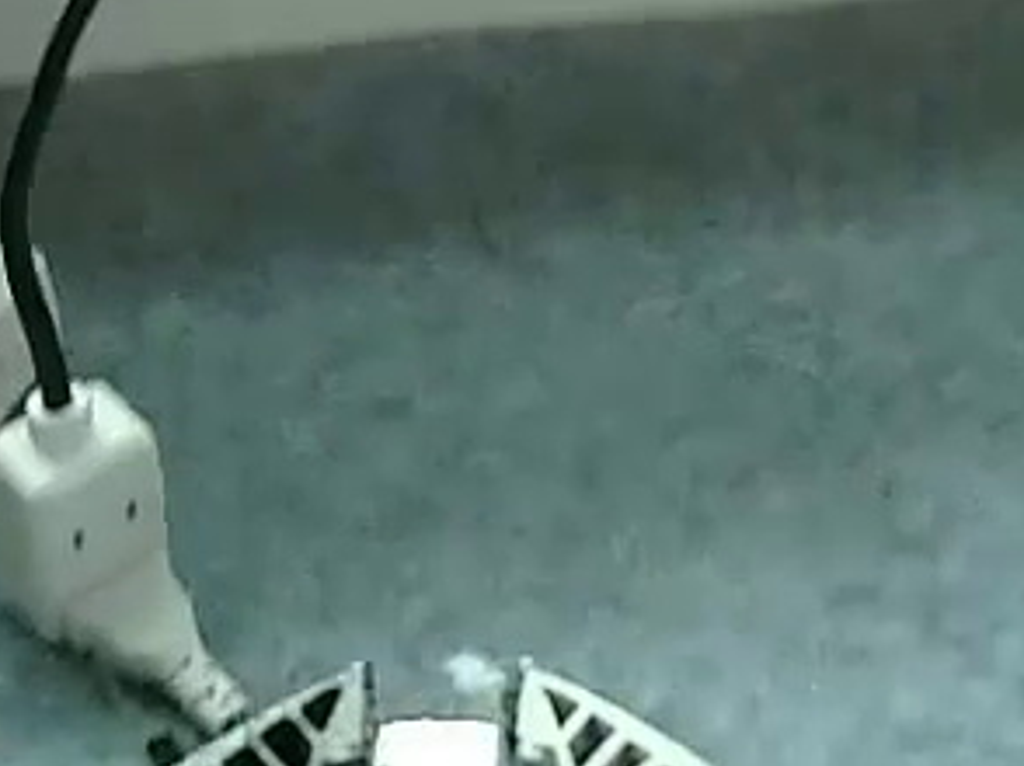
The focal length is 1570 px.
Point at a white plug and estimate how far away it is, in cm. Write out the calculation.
Position in the image: (71, 475)
Edge pixels: (36, 394), (134, 676)
Apparent size = √((134 - 36)² + (676 - 394)²) = 299 px
Actual size ≈ 6.0 cm
Depth = focal length · actual size / apparent size = 1570 · 6.0 / 299 = 31.5 cm
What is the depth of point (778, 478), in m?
0.366
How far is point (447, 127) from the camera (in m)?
0.464
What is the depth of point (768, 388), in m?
0.388
